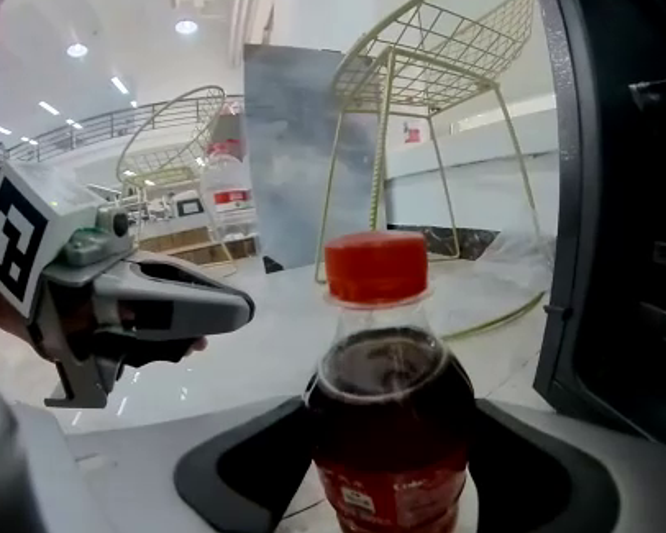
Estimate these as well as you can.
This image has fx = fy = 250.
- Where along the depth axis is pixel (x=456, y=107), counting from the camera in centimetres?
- Looks like 82.8 cm.
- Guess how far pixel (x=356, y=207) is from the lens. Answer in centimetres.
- Pixel (x=356, y=207) sits about 95.0 cm away.
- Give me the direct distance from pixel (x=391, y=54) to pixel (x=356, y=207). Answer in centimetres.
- Just about 66.6 cm.
